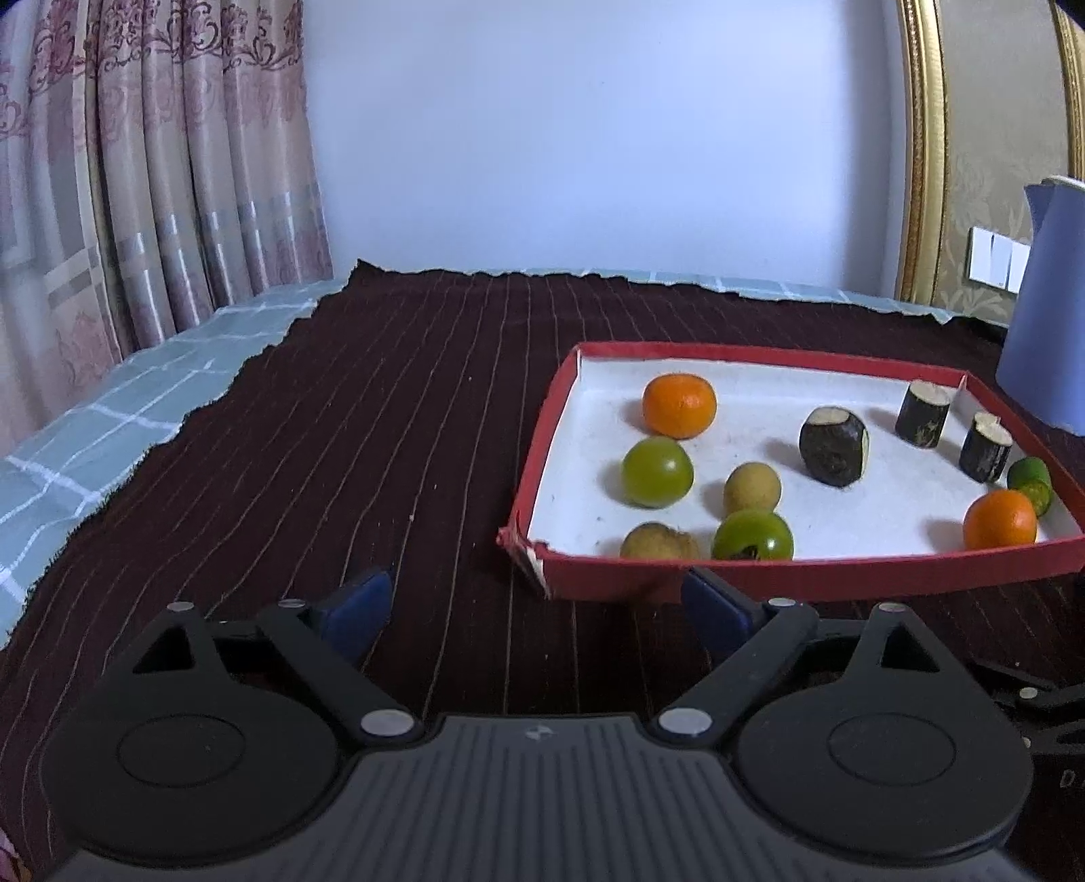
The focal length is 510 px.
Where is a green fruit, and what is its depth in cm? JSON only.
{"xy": [657, 469], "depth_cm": 22.8}
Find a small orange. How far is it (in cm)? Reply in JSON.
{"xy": [679, 402], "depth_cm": 27.6}
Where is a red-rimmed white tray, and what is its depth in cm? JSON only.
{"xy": [887, 534], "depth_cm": 20.8}
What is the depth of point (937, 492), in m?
0.227
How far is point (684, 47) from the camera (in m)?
0.646
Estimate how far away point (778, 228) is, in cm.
77.0
